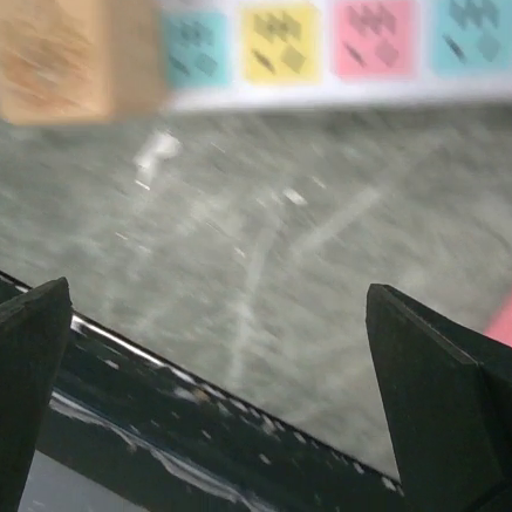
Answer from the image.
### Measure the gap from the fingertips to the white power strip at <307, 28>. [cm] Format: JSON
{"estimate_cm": 14.0}

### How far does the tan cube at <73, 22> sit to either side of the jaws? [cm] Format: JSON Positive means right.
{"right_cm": -5.8}

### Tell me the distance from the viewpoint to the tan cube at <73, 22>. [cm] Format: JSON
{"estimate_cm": 19.2}

